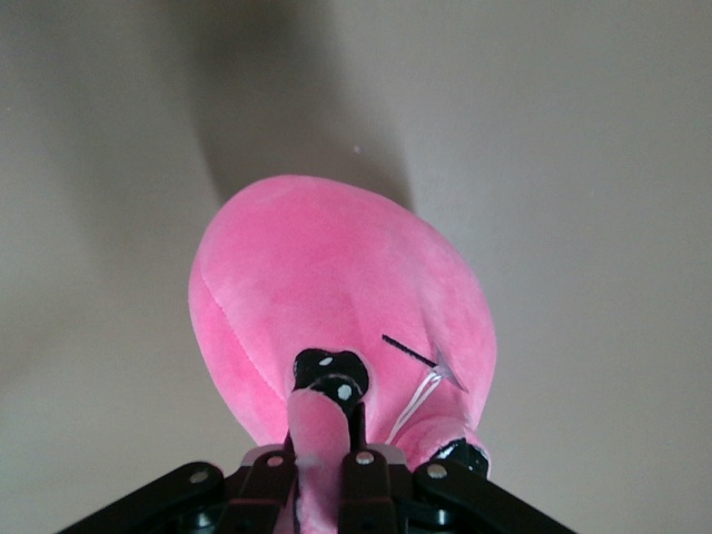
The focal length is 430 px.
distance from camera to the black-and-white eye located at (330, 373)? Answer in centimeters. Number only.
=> 14.7
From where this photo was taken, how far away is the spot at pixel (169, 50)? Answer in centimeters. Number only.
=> 36.1
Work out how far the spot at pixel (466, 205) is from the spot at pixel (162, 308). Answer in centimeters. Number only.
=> 32.2
